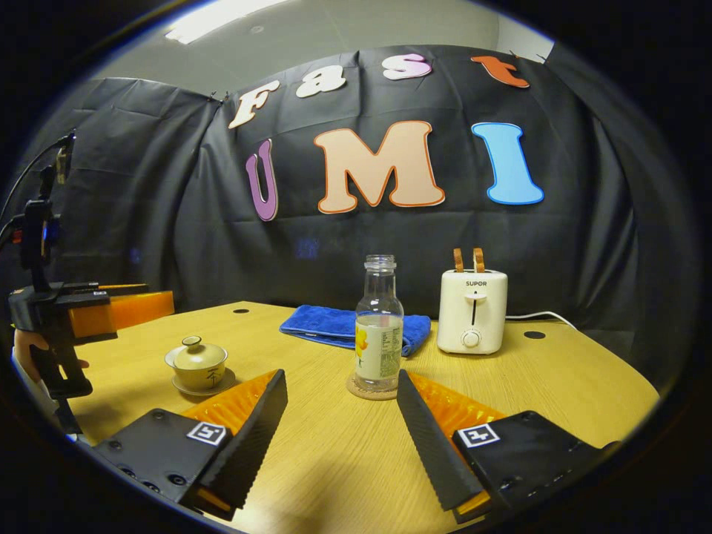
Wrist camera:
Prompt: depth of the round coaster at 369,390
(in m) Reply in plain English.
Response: The distance between the lens and the round coaster at 369,390 is 0.271 metres.

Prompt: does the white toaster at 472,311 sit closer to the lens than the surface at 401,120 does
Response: Yes.

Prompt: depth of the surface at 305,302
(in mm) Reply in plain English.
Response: The distance between the lens and the surface at 305,302 is 758 millimetres.

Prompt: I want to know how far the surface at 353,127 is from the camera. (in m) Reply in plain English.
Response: Seen from the camera, the surface at 353,127 lies at a depth of 0.625 metres.

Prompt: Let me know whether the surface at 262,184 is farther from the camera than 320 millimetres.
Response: Yes.

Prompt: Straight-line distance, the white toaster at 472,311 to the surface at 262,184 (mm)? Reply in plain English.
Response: Between the white toaster at 472,311 and the surface at 262,184, the distance is 806 millimetres.

